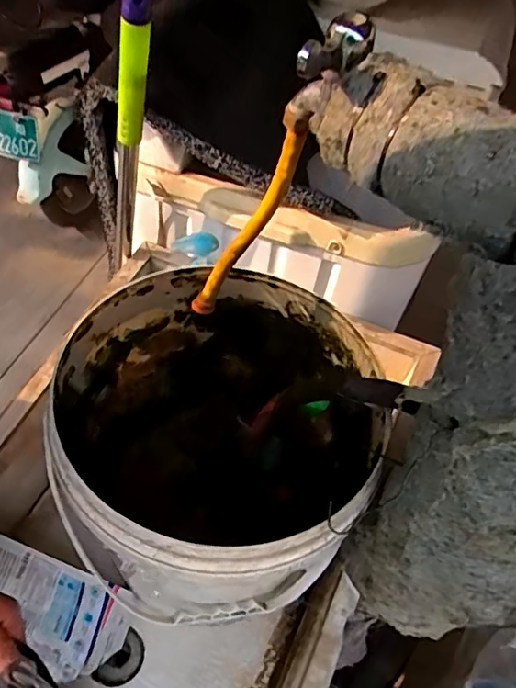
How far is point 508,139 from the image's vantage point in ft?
1.006

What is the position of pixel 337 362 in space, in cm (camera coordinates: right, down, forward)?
(7.7, 2.1, 56.9)

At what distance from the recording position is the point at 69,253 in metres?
1.826

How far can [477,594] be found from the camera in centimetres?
37.5

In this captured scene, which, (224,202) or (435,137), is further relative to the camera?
(224,202)

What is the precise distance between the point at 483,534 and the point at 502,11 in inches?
38.50

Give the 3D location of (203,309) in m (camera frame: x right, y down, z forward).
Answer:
(-0.056, -0.032, 0.553)

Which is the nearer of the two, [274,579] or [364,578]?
[364,578]

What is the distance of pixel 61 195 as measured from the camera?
5.922 feet

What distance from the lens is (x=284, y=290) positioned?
577 mm

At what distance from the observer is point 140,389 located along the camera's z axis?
666 millimetres

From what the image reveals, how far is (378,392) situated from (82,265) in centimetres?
152.1

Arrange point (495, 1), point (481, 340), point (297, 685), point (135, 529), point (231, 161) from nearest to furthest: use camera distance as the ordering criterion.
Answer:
point (481, 340)
point (135, 529)
point (297, 685)
point (231, 161)
point (495, 1)

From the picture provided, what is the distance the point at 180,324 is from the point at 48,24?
1285 millimetres

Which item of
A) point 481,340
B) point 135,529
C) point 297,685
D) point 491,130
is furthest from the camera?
point 297,685

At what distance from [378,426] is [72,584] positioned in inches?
16.22

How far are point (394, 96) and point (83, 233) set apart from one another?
5.744 feet

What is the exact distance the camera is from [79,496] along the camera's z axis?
1.381 feet

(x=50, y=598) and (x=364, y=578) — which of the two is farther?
(x=50, y=598)

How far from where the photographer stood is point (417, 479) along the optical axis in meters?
0.381

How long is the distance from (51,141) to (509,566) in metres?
1.669

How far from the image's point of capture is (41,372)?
669 mm

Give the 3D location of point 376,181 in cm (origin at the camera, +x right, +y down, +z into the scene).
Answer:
(6.8, -9.4, 35.3)
